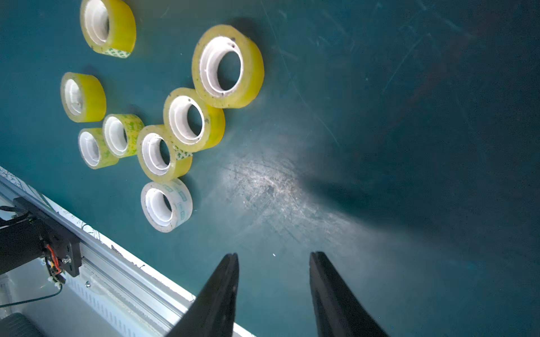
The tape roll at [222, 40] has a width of 5.1 centimeters.
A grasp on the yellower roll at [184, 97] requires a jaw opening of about 5.1 centimeters.
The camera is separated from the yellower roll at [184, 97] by 14.6 centimeters.
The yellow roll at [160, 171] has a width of 5.1 centimeters.
